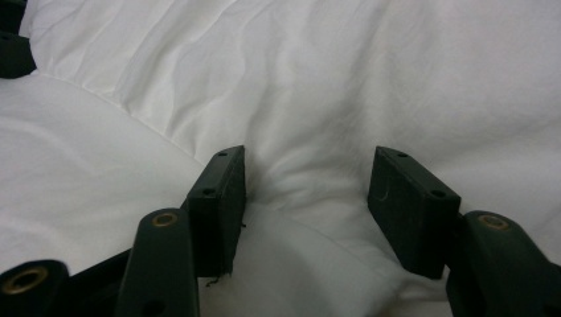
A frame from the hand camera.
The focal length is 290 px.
### Find the depth of the point at [504, 40].
Looks like 12.9 cm.

### Find the depth of the point at [479, 97].
Looks like 11.2 cm.

### Find the depth of the point at [331, 33].
Looks like 15.4 cm.

### Find the depth of the point at [298, 41].
Looks like 16.0 cm.

